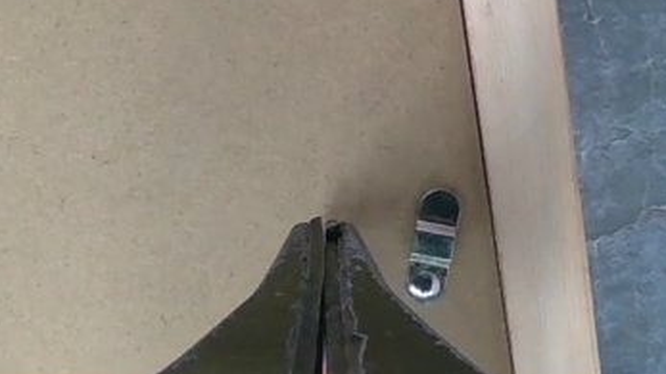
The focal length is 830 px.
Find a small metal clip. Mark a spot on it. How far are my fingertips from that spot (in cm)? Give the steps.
Where the fingertips would meet: at (324, 240), depth ≈ 15.0 cm
Small metal clip: at (442, 210), depth ≈ 16.2 cm
Forward = object depth − fingertip depth = 16.2 − 15.0 = 1.2 cm
Right of the fingertips ≈ 2.3 cm
Down from the fingertips ≈ -0.4 cm
Total distance = √(forward² + right² + down²) = √(1.2² + 2.3² + (-0.4)²) = 2.6 cm
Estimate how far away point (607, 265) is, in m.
0.164
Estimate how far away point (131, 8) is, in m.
0.166
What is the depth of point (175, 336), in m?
0.176
